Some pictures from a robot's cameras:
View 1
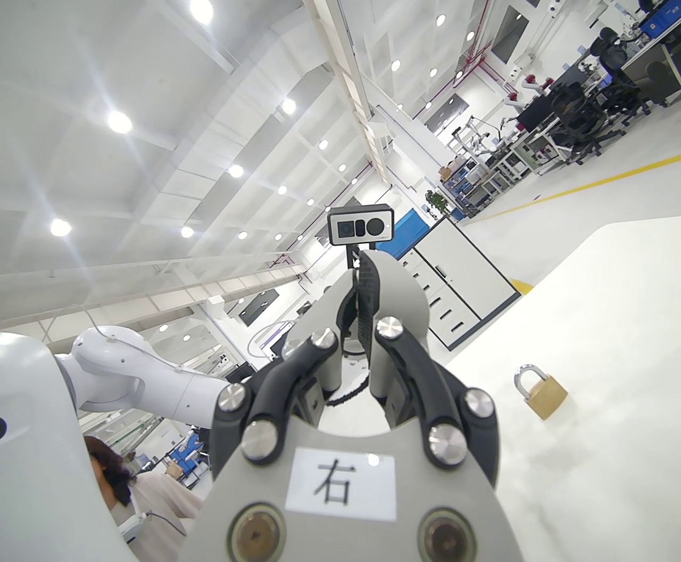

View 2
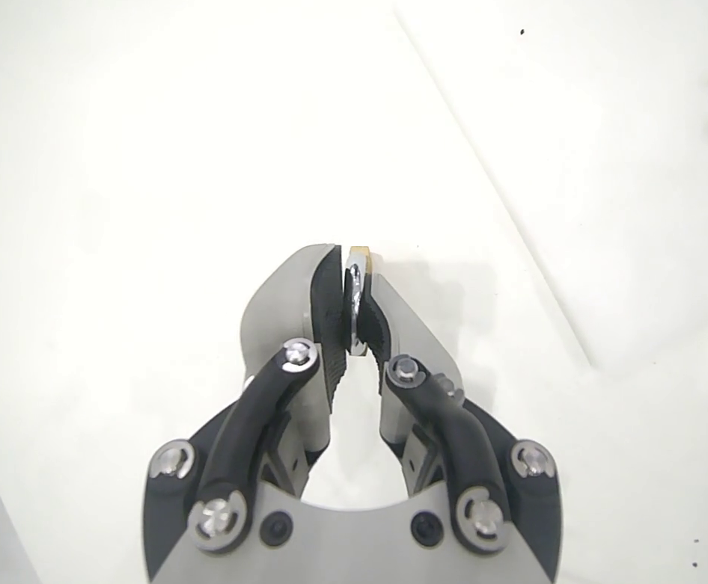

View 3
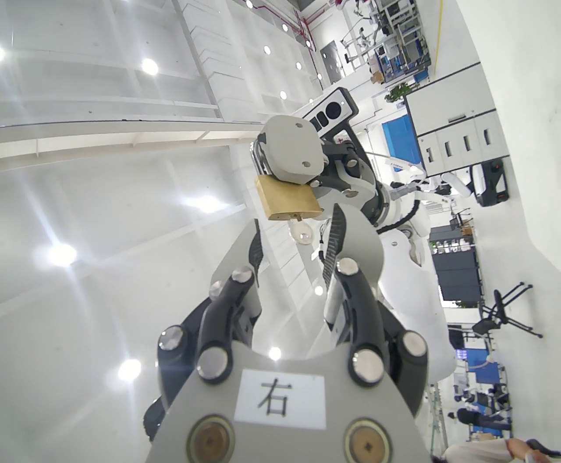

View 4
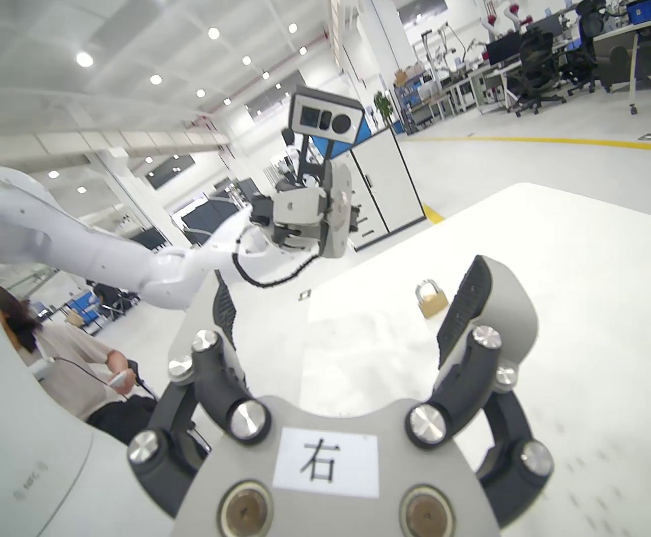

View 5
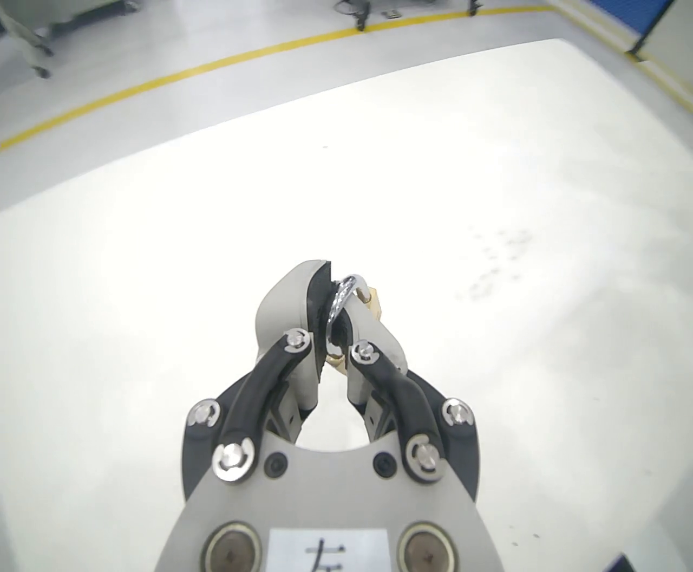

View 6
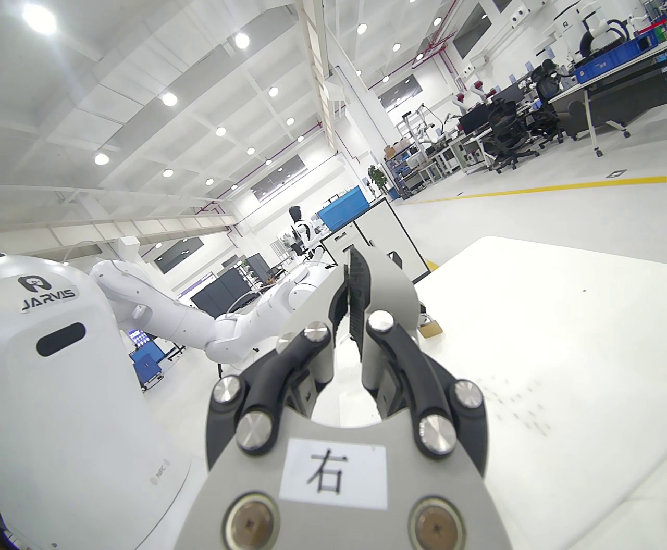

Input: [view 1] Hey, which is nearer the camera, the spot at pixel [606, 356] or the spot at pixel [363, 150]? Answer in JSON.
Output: {"answer": "spot at pixel [606, 356]"}
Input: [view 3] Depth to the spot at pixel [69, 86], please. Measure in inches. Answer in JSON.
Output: {"answer_in": 120}
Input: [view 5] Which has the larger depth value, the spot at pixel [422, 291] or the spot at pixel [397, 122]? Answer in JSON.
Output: {"answer": "spot at pixel [397, 122]"}
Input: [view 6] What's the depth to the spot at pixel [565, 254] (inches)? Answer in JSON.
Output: {"answer_in": 19}
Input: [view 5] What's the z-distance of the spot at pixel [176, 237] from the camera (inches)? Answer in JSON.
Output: {"answer_in": 10}
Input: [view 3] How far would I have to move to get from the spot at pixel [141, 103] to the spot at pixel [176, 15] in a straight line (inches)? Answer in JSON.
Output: {"answer_in": 99}
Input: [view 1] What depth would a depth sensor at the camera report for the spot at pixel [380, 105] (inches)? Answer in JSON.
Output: {"answer_in": 212}
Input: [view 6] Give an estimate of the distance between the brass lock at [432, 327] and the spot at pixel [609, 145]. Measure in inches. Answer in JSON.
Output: {"answer_in": 137}
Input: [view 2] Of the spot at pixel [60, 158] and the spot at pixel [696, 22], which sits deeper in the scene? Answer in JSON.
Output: {"answer": "spot at pixel [60, 158]"}
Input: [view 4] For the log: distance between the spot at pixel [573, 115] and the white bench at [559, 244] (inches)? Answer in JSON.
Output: {"answer_in": 143}
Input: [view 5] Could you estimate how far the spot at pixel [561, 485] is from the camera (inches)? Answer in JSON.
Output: {"answer_in": 8}
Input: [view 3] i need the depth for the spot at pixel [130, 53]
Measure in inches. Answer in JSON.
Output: {"answer_in": 147}
